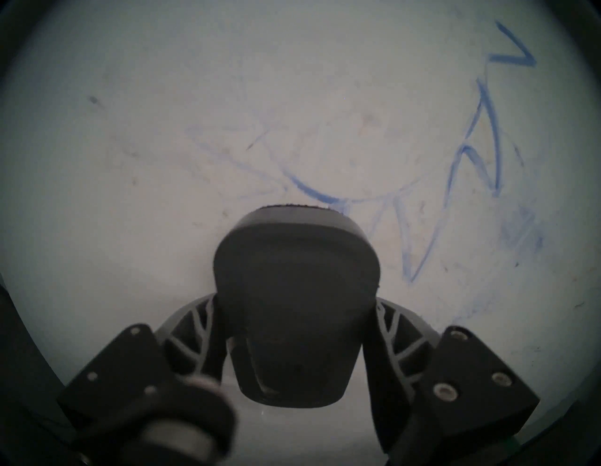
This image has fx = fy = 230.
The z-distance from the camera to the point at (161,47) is 2.7 inches.
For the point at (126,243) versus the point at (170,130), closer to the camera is the point at (170,130).
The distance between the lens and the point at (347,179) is 3.7 inches.
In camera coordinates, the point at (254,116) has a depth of 3.2 inches.
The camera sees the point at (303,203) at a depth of 3.9 inches.
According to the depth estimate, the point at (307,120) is 3.2 inches from the camera.
